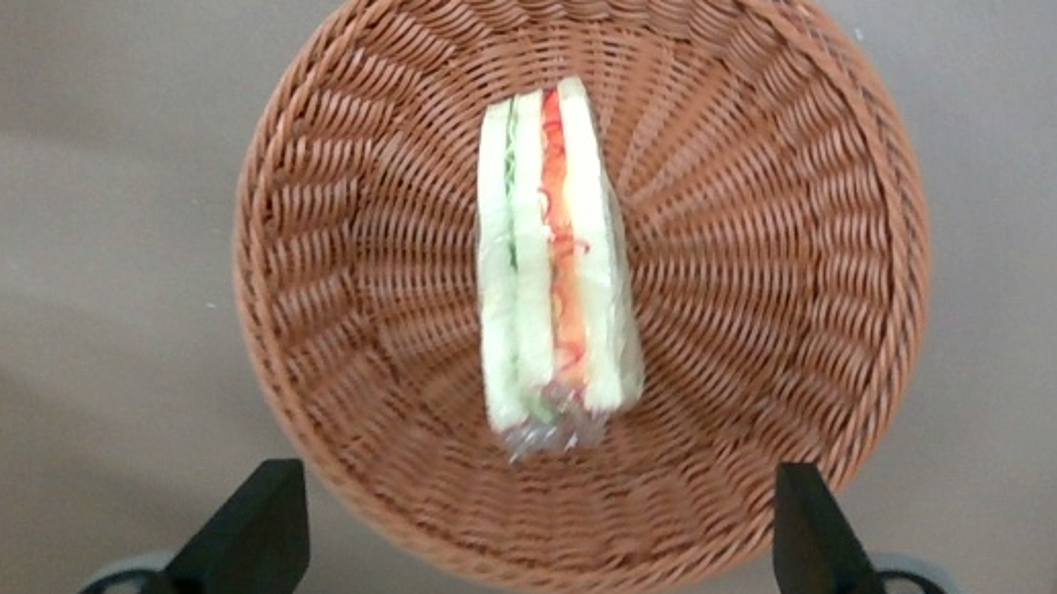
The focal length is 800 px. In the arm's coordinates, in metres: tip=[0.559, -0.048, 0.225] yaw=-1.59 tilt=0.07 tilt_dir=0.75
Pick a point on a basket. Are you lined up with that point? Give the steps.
Basket: pixel (756, 148)
Where the gripper would land: (585, 332)
Error right in the picture ≈ 0.073 m
Error up in the picture ≈ 0.060 m
Picture right, in the arm's axes = (cos(yaw), sin(yaw)) = (cos(-1.59), sin(-1.59)) = (-0.019, -1.000)
Picture up, in the arm's axes = (-sin(yaw), cos(yaw)) = (1.000, -0.019)
Move = error right × picture right + error up × picture up = 0.073 × (-0.019, -1.000) + 0.060 × (1.000, -0.019) = (0.059, -0.074) m
New position = tip + move = (0.559, -0.048) + (0.059, -0.074) = (0.618, -0.122) m
Length of the move = √(0.059² + (-0.074)²) = 0.095 m
Lined up (within 0.02 m)? 0.095 ≥ 0.02, so no
